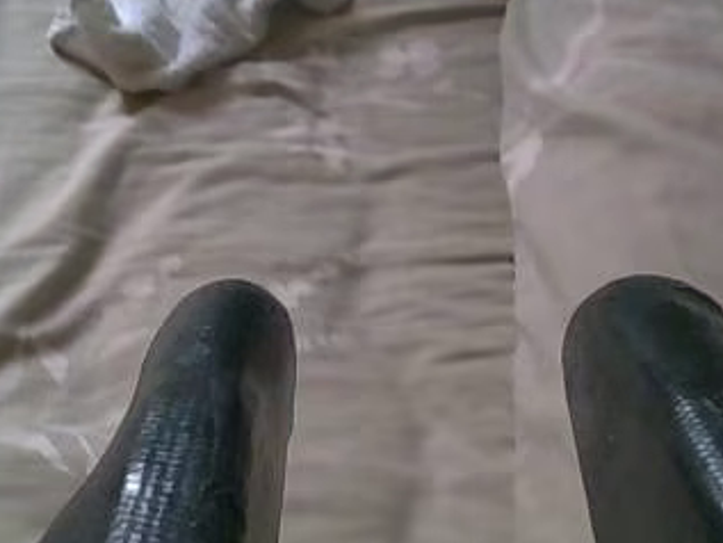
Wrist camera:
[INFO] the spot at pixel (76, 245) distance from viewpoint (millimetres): 490
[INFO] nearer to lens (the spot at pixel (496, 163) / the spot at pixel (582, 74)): spot at pixel (582, 74)
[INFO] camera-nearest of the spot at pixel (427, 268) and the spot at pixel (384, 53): spot at pixel (427, 268)
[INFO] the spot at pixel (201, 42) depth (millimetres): 582
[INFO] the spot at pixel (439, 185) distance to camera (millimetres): 532
